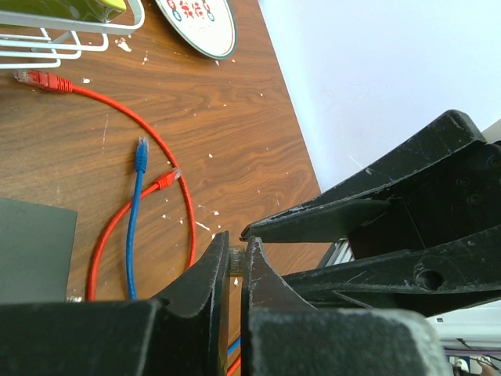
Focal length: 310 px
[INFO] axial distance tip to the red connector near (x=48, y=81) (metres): 0.165
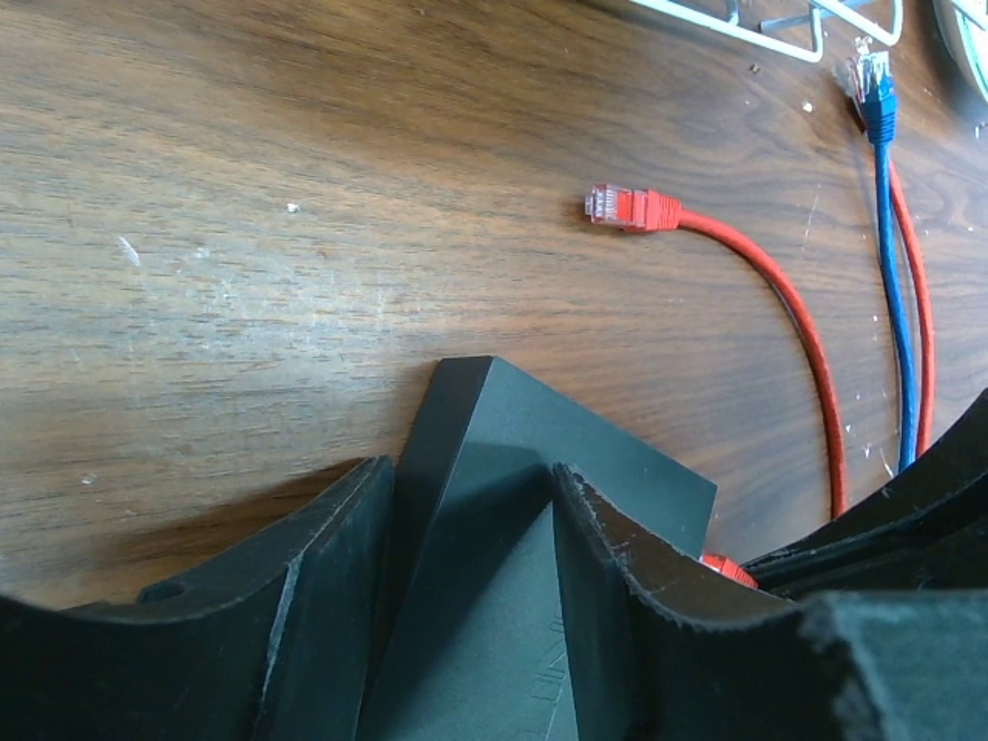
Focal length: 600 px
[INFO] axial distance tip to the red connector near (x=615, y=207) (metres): 0.088
